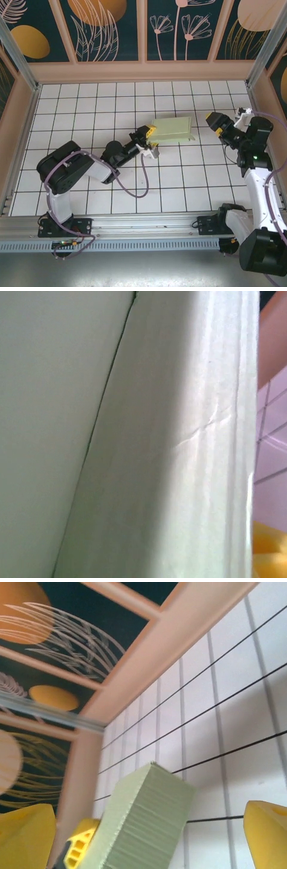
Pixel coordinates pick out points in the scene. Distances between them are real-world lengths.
The estimated distance from the spot at <269, 381> to the spot at <265, 431> is 179 millimetres.
A string stretched from the spot at <271, 366> to the spot at <275, 450> would measure 306 millimetres.
The camera sees the spot at <276, 552> at a depth of 61 millimetres.
Of the spot at <261, 495> and the spot at <269, 381>, the one in front from the camera's view is the spot at <261, 495>.
The distance from the camera to the spot at <265, 431> comes out to 450 millimetres.
Relative to the camera, the spot at <260, 398> sits at a depth of 558 millimetres.
